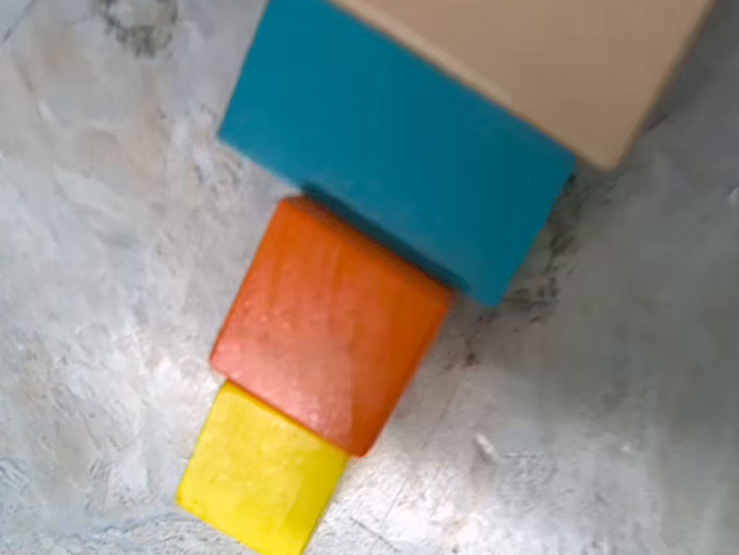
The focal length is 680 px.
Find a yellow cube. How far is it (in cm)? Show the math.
Location: (264, 470)
Edge pixels: (198, 442), (323, 512)
Span in the image = sqrt((323 - 198)^2 + (512 - 442)^2) = 143 px
Actual span ≈ 2.5 cm
Depth = focal length * actual span / span in the image = 680 * 2.5 / 143 = 11.9 cm
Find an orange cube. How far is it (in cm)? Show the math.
Location: (337, 311)
Edge pixels: (277, 409), (374, 242)
Span in the image = sqrt((374 - 277)^2 + (409 - 242)^2) = 193 px
Actual span ≈ 3.1 cm
Depth = focal length * actual span / span in the image = 680 * 3.1 / 193 = 10.9 cm
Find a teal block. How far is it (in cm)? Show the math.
Location: (350, 118)
Edge pixels: (247, 56), (537, 233)
Span in the image = sqrt((537 - 247)^2 + (233 - 56)^2) = 340 px
Actual span ≈ 5.0 cm
Depth = focal length * actual span / span in the image = 680 * 5.0 / 340 = 10.0 cm
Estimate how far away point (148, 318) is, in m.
0.140
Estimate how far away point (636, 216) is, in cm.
12.5
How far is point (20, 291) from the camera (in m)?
0.142
